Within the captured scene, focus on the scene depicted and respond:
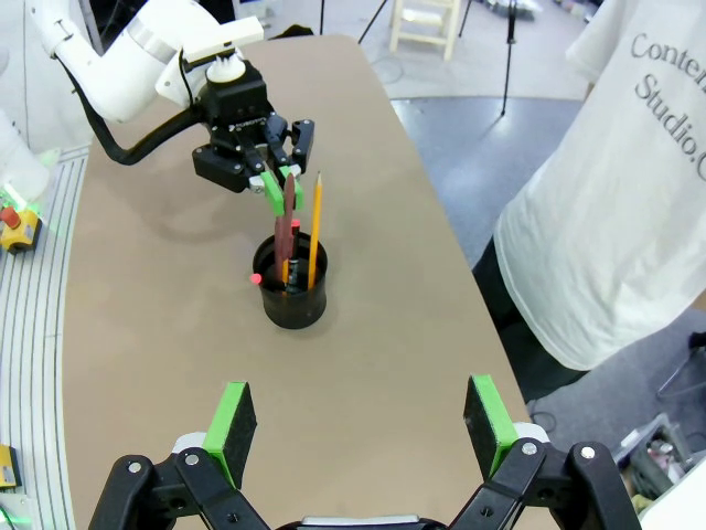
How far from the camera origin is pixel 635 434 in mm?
1218

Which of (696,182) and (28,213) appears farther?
(28,213)

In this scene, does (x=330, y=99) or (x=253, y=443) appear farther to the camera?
(x=330, y=99)

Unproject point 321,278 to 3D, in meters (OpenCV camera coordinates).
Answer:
(-0.035, 0.004, 0.436)

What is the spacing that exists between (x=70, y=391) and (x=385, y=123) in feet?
2.226

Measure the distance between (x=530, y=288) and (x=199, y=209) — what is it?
54.7 cm

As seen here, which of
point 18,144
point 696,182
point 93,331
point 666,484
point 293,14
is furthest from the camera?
point 293,14

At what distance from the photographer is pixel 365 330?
0.510 meters

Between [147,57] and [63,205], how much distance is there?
578 millimetres

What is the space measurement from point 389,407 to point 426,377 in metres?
0.061

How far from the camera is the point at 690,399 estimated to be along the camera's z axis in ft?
4.549

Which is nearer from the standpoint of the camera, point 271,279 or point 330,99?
point 271,279

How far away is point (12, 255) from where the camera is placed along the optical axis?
2.169 feet

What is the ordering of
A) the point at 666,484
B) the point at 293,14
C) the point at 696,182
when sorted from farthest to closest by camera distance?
the point at 293,14
the point at 666,484
the point at 696,182

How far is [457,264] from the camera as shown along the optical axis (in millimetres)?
568

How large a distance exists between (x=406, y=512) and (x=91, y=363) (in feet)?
1.456

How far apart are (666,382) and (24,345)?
2286 millimetres

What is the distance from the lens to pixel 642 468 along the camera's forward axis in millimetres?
1073

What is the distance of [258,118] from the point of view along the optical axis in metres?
0.396

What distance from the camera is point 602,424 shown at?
133.7cm

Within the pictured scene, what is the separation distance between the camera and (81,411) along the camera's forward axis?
0.421m

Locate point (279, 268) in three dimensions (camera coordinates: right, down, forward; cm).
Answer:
(-8.2, -0.7, 43.8)

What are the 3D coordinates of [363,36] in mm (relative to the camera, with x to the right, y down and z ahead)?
(65, -1613, 2408)
